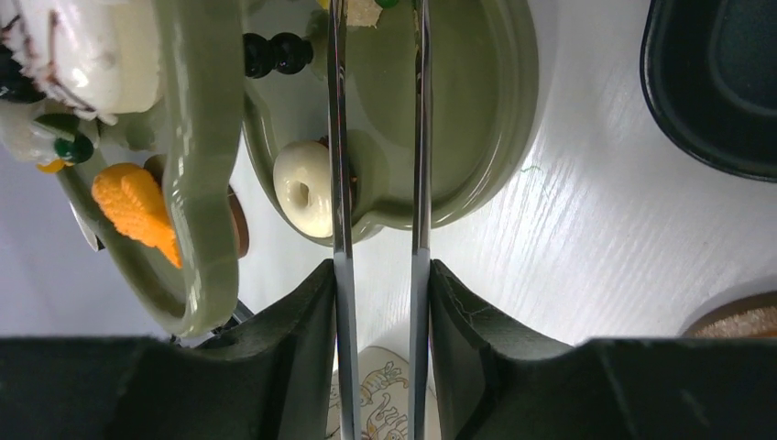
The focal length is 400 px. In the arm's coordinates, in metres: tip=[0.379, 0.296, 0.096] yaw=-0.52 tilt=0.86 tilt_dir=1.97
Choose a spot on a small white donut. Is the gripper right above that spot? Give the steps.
Small white donut: at (300, 169)
Spot straight below the gripper: (494, 204)
Gap right in the image ≈ -0.125 m
Gap up in the image ≈ 0.002 m
Image right, in the arm's axes = (cos(yaw), sin(yaw)) = (cos(-0.52), sin(-0.52)) = (0.868, -0.497)
Image up, in the arm's axes = (-sin(yaw), cos(yaw)) = (0.497, 0.868)
Move = gap right · image right + gap up · image up = -0.125 · (0.868, -0.497) + 0.002 · (0.497, 0.868) = (-0.108, 0.064) m
Target = tip + move = (0.379, 0.296) + (-0.108, 0.064) = (0.271, 0.360) m
Length of the move = √((-0.108)² + 0.064²) = 0.126 m
Lined up (within 0.02 m)? 0.126 ≥ 0.02, so no
